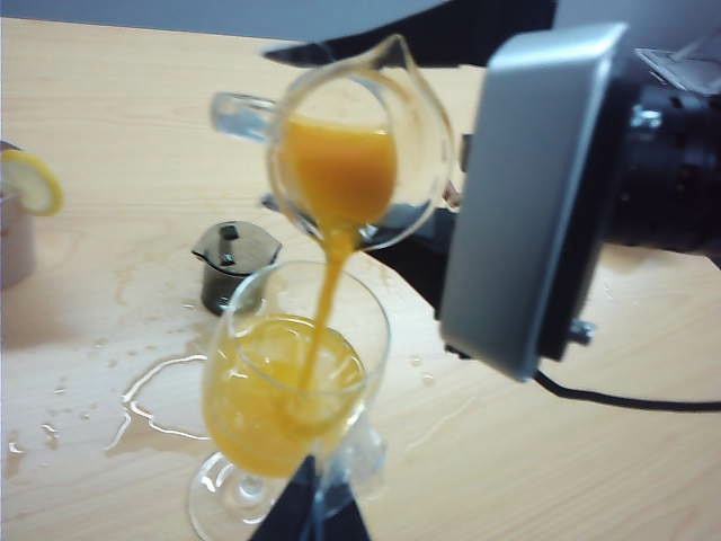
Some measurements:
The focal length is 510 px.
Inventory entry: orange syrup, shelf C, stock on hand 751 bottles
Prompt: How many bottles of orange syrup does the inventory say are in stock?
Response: The inventory lists 751 bottles of orange syrup.

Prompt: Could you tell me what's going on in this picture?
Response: A robot gripper is tipping a small glass pitcher to pour an orange liquid into a stemmed glass on a wet, light wooden table.

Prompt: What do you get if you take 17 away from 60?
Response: Taking 17 away from 60 leaves 43.

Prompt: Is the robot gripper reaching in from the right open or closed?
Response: It is closed around what it is holding.

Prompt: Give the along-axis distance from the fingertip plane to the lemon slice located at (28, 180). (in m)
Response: 0.247

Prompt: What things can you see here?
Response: Robot gripper, glass pitcher, stemmed glass, orange liquid, small dark cup, lemon slice, table

